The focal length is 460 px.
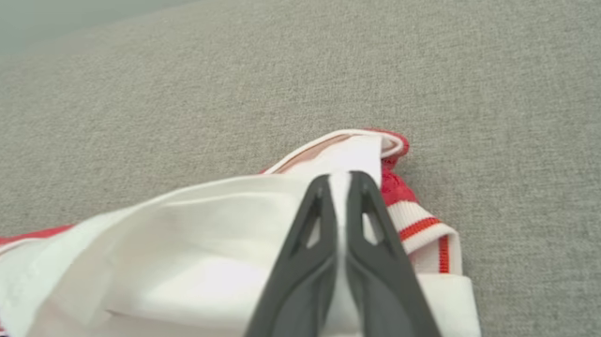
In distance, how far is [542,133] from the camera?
0.176 m

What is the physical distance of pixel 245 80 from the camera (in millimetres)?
270

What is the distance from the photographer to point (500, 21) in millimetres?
231

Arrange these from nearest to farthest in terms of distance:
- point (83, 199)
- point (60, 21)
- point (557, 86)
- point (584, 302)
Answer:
point (584, 302), point (557, 86), point (83, 199), point (60, 21)

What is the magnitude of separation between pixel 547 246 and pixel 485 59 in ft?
0.336

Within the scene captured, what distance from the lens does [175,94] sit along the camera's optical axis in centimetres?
28.4

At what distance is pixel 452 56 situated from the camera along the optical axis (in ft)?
0.731

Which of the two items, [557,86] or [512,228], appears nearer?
[512,228]

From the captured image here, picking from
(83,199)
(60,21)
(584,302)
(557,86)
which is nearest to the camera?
(584,302)

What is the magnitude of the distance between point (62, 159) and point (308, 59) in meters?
0.158

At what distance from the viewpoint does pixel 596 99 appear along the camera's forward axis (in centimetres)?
17.8

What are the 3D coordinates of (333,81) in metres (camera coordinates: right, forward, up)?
(0.018, 0.241, 0.046)

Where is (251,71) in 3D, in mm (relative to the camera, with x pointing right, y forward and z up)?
(-28, 274, 58)

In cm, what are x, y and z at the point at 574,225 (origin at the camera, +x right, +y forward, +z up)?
(9.2, 14.9, -1.9)

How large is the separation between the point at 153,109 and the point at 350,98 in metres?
0.125

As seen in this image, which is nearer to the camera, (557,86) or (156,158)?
(557,86)

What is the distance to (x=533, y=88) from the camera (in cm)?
19.2

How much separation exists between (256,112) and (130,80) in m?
0.125

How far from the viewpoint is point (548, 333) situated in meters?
0.133

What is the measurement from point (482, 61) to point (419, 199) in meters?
0.085

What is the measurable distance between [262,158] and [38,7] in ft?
2.480

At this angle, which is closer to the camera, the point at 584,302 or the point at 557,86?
the point at 584,302

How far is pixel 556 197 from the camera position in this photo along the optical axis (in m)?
0.158
